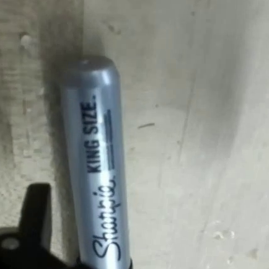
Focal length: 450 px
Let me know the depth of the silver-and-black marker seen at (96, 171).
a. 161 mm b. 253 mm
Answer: a
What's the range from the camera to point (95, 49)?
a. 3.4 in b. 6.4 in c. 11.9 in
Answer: b
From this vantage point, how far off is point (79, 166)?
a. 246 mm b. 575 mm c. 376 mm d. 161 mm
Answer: d
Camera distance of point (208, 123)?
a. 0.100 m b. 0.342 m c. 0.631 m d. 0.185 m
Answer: d
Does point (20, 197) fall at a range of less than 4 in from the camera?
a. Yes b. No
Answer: b
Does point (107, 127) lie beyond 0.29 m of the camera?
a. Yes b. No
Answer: b
